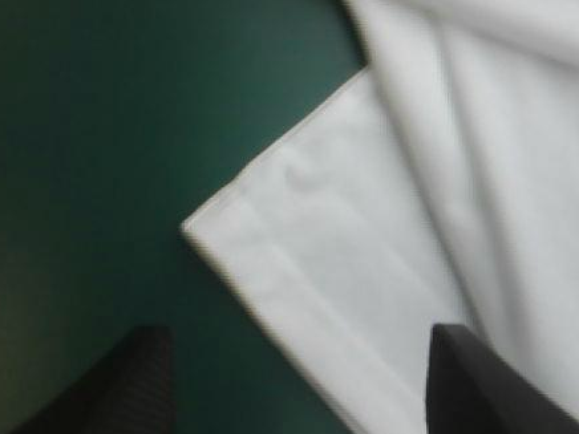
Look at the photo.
* **viewer distance to the spot at (x=214, y=312) (centimeters):** 22
* **depth to the spot at (x=296, y=426) (centimeters):** 22
* **camera proximity the spot at (x=527, y=422) vs the spot at (x=85, y=313):** spot at (x=527, y=422)
* **the spot at (x=371, y=260) depth (from camera) (centimeters):** 23
* **the spot at (x=160, y=195) depth estimate (centimeters):** 22
* **direct distance the spot at (x=214, y=312)–the spot at (x=65, y=360) (centimeters):** 5
* **viewer distance to the spot at (x=65, y=360) (centimeters):** 22
